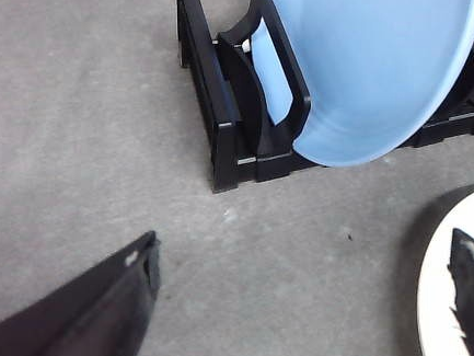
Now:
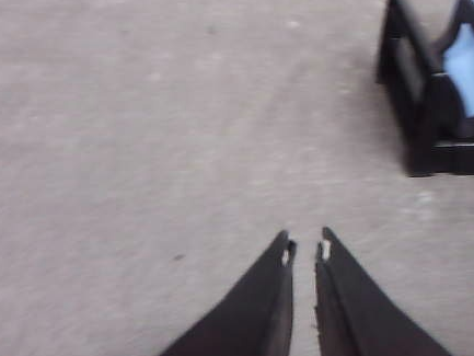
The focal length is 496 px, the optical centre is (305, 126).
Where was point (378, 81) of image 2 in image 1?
[182, 66]
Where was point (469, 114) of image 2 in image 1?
[273, 117]
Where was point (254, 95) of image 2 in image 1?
[37, 108]
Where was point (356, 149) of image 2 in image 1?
[159, 167]
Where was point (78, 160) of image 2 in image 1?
out of view
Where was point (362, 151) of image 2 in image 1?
[166, 169]
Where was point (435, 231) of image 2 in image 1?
[236, 256]
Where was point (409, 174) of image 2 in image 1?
[215, 190]
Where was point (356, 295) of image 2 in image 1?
on the gripper
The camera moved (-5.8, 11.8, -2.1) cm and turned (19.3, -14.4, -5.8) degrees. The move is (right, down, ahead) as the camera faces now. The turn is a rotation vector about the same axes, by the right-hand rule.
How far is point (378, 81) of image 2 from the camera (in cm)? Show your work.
In image 1: (182, 66)
Lens distortion: small
With the camera's turn undone = (182, 66) rotated by (-19.3, 14.4, 5.8) degrees = (307, 229)
Parallax in y = 229 - 81 = 148 px
Pixels from centre = 229 - 126 = 103 px
Depth = (focal length * move down - pixels from centre * move ahead) / parallax = (496 * 11.8 - 103 * (-2.1)) / 148 = (5852.8 - (-216.3)) / 148 = 6069.1 / 148 = 41.0 cm
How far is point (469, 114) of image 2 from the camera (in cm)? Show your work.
In image 1: (273, 117)
Lens distortion: small
With the camera's turn undone = (273, 117) rotated by (-19.3, 14.4, 5.8) degrees = (394, 295)
Parallax in y = 295 - 114 = 181 px
Pixels from centre = 295 - 126 = 169 px
Depth = (focal length * move down - pixels from centre * move ahead) / parallax = (496 * 11.8 - 169 * (-2.1)) / 181 = (5852.8 - (-354.9)) / 181 = 6207.7 / 181 = 34.3 cm
